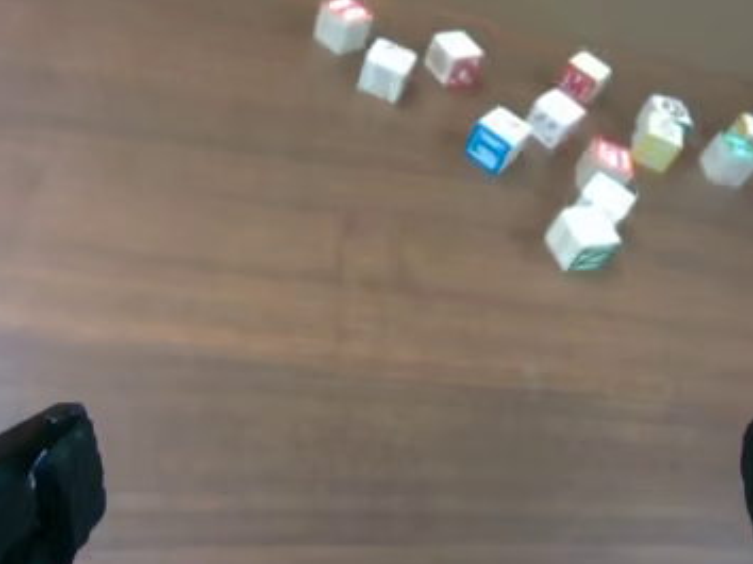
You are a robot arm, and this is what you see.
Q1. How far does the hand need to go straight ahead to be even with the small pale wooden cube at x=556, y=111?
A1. About 42.1 cm.

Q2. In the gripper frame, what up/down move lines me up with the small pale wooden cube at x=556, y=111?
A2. Shift 10.0 cm down.

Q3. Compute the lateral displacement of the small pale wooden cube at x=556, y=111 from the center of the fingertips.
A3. Best guess: 9.0 cm right.

